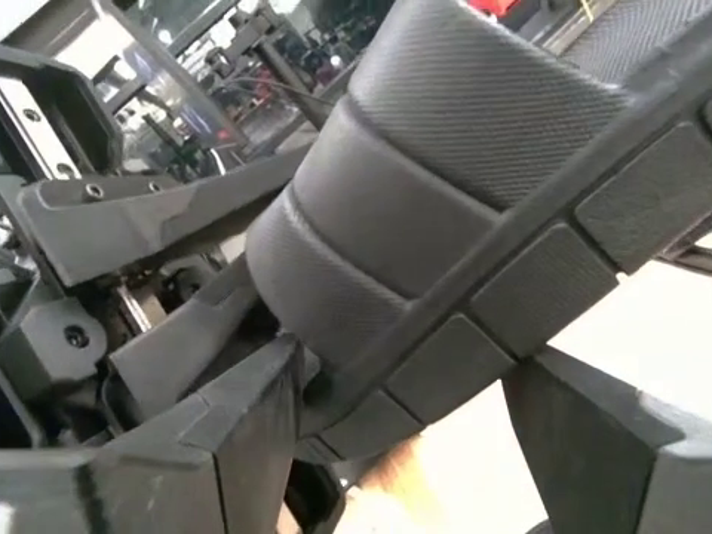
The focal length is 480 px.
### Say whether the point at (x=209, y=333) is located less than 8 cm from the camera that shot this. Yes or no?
No

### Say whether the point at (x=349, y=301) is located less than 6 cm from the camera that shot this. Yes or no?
No

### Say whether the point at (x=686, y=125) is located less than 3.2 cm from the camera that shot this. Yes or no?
No

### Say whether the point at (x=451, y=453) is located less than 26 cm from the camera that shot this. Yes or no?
No

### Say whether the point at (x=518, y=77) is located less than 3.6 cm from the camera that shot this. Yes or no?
No

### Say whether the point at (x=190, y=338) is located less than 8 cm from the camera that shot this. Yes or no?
No

